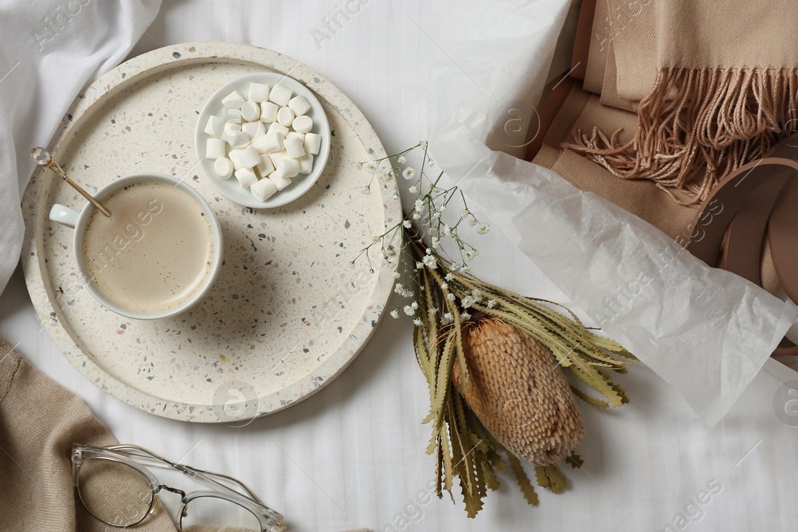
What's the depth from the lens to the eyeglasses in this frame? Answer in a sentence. The z-distance from the camera to the eyeglasses is 55.0 centimetres.
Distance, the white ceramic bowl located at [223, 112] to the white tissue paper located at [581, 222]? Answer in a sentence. The white ceramic bowl located at [223, 112] and the white tissue paper located at [581, 222] are 24.4 centimetres apart.
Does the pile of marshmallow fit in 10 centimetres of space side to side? Yes
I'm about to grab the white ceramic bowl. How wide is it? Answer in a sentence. From the image, the width of the white ceramic bowl is estimated at 9.2 centimetres.
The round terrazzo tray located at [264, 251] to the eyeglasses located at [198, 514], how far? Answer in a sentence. The distance from the round terrazzo tray located at [264, 251] to the eyeglasses located at [198, 514] is 18.7 centimetres.
